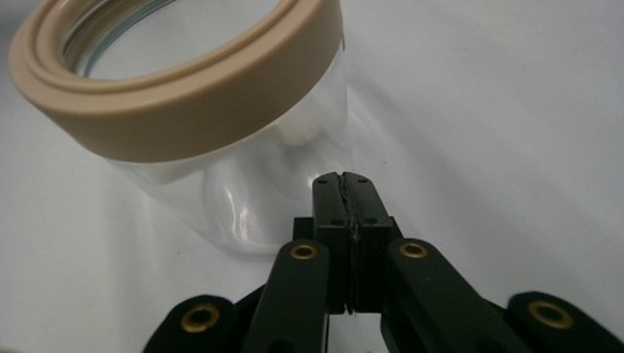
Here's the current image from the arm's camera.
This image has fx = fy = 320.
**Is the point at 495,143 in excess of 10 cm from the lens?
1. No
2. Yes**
2

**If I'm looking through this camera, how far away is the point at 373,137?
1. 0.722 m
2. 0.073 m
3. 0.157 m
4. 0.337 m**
3

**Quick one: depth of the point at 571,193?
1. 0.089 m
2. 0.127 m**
2

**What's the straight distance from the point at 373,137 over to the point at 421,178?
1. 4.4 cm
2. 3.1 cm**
2

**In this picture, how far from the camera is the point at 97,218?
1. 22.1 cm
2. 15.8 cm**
2

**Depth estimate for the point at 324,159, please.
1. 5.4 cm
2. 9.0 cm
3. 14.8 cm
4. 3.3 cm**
3

